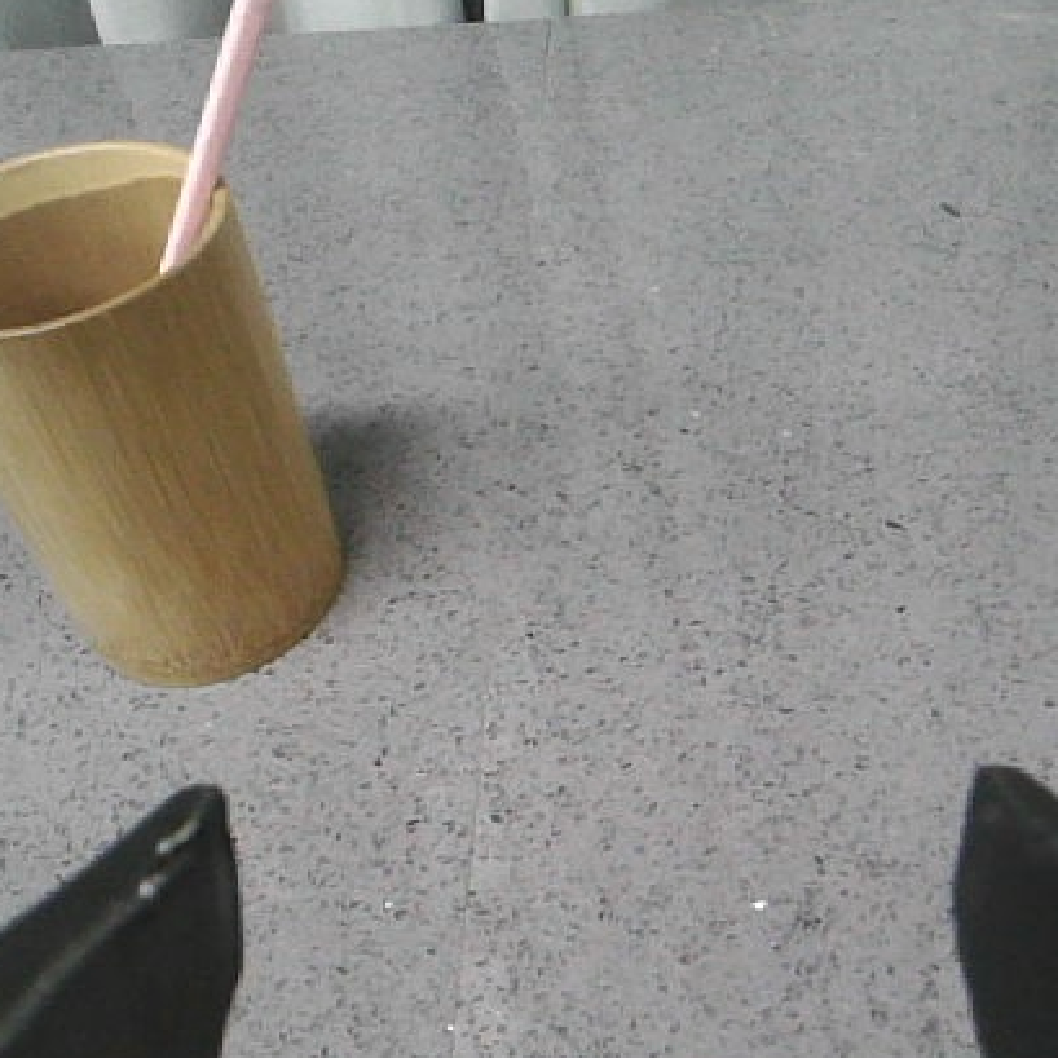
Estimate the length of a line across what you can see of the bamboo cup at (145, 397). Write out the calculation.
Actual span ≈ 14.4 cm
Endpoints: (1, 165), (296, 640)
Apparent span = √((296 − 1)² + (640 − 165)²) = 559 px
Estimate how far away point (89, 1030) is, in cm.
8.2
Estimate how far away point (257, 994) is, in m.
0.300
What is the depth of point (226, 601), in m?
0.341
